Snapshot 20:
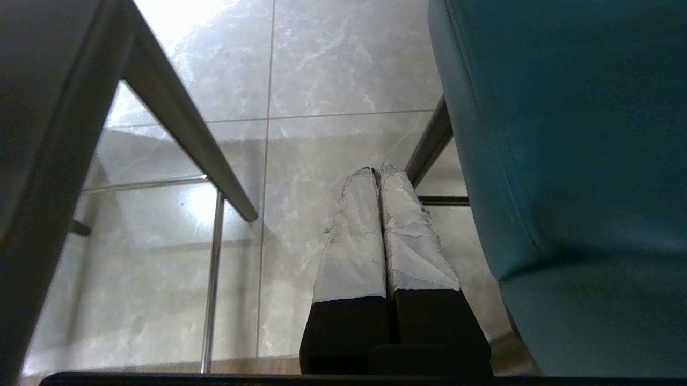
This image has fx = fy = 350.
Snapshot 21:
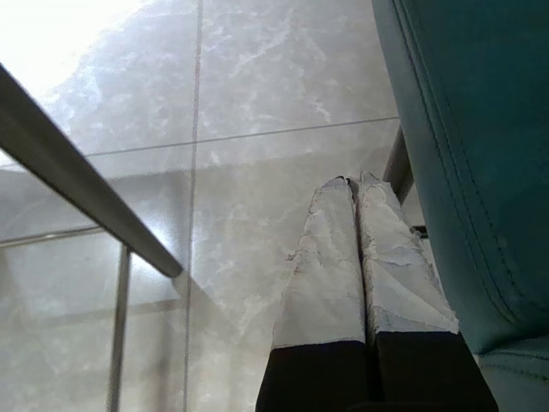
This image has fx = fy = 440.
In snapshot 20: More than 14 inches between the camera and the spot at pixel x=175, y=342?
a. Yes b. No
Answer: a
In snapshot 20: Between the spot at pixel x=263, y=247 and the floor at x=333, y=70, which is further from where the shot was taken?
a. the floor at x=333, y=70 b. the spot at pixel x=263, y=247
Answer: a
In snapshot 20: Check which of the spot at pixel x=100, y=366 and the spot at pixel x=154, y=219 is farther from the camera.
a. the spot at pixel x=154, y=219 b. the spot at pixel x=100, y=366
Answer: a
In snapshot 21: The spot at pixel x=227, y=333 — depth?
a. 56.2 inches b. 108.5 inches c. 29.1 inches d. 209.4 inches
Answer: c
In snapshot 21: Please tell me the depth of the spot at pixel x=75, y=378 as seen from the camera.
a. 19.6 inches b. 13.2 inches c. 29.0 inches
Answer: c
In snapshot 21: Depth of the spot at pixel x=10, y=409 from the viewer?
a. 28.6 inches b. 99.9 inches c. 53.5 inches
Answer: a
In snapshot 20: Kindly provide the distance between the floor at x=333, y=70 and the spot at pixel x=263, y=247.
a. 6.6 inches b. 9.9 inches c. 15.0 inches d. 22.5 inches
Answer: d
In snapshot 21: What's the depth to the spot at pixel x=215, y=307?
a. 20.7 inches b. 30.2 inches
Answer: b
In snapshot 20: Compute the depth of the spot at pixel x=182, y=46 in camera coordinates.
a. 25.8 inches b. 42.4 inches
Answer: b
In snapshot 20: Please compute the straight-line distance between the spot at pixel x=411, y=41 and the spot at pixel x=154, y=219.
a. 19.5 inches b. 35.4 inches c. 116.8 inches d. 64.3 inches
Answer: b
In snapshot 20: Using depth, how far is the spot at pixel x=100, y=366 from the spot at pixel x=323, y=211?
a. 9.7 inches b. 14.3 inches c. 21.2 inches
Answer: c
